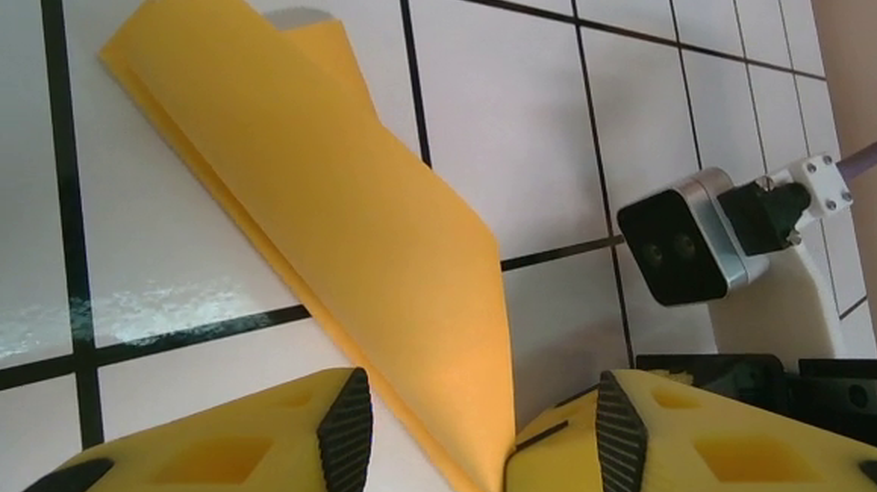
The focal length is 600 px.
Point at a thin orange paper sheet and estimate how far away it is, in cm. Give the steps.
Location: (376, 244)
Edges: (301, 301), (444, 183)
Apparent size = sqrt((444 - 301)**2 + (301 - 183)**2) = 185 px
True size ~ 4.9 cm
Depth = focal length * true size / apparent size = 600 * 4.9 / 185 = 15.9 cm
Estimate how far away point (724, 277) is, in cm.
19.5
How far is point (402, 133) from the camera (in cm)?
19.1
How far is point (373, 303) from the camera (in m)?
0.158
